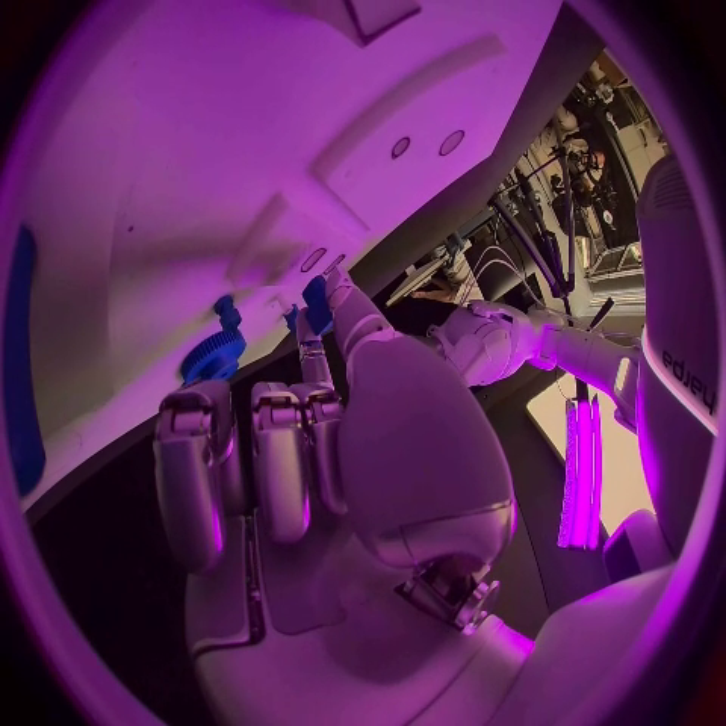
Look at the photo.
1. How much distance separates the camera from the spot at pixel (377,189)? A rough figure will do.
That's 0.12 m.
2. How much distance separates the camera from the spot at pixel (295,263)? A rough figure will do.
That's 0.14 m.
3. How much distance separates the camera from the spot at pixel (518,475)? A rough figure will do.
That's 1.41 m.
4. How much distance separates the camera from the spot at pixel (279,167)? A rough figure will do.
That's 0.06 m.
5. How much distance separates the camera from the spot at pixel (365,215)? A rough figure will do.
That's 0.14 m.
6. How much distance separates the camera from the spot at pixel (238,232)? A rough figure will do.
That's 0.08 m.
